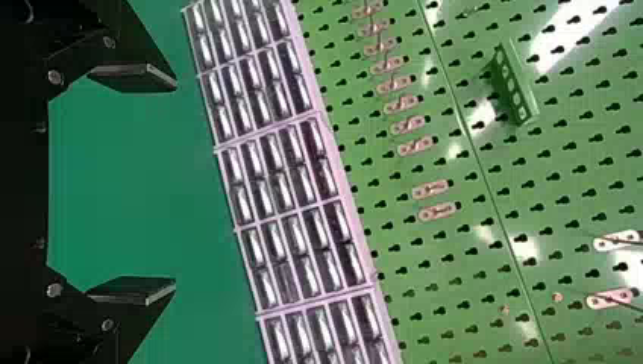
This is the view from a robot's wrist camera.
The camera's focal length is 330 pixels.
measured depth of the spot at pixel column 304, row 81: 24.6 in
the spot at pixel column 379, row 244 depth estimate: 28.3 in
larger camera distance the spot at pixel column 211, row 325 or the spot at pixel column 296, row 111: the spot at pixel column 296, row 111
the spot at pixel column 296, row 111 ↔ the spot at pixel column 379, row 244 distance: 13.3 in
